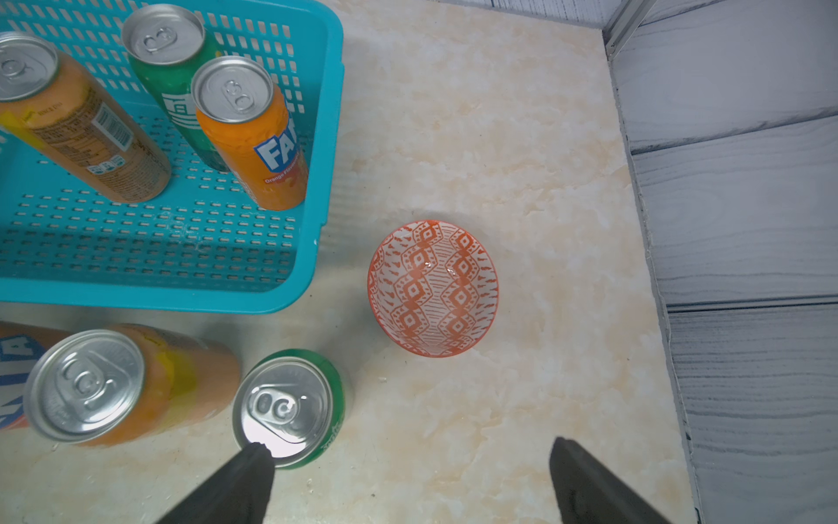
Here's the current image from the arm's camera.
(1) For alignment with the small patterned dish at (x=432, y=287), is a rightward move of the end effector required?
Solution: yes
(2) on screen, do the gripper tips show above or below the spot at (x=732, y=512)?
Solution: above
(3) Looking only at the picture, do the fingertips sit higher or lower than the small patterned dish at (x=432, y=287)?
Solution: lower
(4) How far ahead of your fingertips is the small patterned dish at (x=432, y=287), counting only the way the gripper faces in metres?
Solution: 0.200 metres
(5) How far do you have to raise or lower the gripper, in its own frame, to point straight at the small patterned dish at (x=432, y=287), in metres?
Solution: 0.054 metres down
